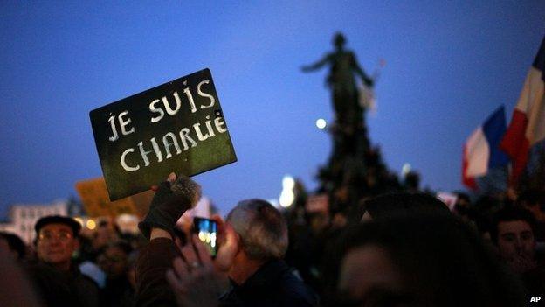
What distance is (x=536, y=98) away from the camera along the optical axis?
19.4ft

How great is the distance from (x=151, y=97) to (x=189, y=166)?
17.0 inches

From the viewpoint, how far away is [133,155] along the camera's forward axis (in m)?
3.02

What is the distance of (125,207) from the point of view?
999 cm

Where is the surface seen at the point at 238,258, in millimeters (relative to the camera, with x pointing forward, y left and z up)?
(3188, 186, -581)

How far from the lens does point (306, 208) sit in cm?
1623

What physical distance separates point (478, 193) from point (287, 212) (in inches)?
406

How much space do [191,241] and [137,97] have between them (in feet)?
5.30

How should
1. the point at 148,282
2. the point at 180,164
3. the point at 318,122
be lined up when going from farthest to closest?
the point at 318,122
the point at 180,164
the point at 148,282

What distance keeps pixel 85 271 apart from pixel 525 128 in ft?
17.3

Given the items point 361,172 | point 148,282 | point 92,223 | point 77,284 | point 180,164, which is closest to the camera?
point 148,282

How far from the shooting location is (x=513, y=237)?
3613mm

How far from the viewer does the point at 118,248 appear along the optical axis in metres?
6.21

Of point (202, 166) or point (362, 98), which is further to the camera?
point (362, 98)

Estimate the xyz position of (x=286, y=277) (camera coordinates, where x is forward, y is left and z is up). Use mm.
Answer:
(3086, -73, -666)

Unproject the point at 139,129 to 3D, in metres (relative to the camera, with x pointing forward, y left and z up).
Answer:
(3.05, 0.71, 0.13)

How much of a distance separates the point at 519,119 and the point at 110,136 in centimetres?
486

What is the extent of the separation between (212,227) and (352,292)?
193 centimetres

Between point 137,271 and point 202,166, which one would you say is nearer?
point 137,271

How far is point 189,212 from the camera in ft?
33.5

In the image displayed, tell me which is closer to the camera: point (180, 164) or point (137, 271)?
point (137, 271)

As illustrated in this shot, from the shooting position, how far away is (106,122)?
10.00 feet

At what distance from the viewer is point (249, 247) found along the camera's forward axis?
3.14 m
